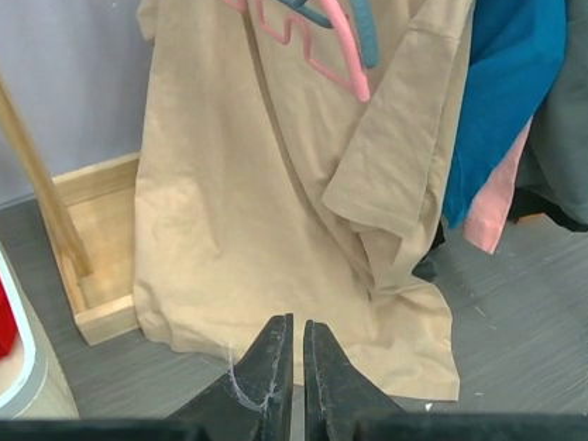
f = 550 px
Is the surface at (587, 57) or is the surface at (495, 226) the farther one from the camera? Answer in JSON.
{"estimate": "surface at (495, 226)"}

Which is the more distant of the surface at (284, 359) and the shirt located at (262, 248)? Answer in JSON.
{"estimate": "shirt located at (262, 248)"}

Please determine how far apart the surface at (587, 57) and the shirt located at (262, 248) are. (in inches) Answer in JSON.
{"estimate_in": 15.3}

Tell me which of the surface at (27, 3) and the surface at (583, 81) sits nearer to the lens. Answer in JSON.
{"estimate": "surface at (583, 81)"}

I'm checking: the surface at (552, 106) further than 7 inches from the camera? Answer in JSON.
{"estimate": true}

Range to the surface at (227, 328), in inches? Answer in JSON.
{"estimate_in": 25.0}

